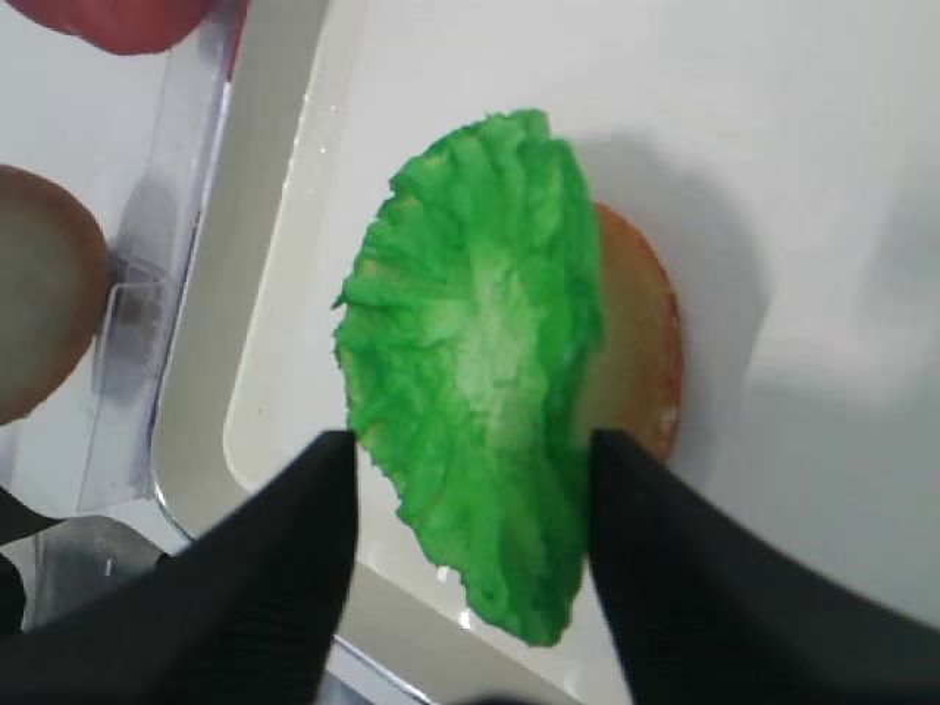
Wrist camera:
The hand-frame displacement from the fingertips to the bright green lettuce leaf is 1 millimetre to the left, 24 millimetres up and 4 millimetres forward.
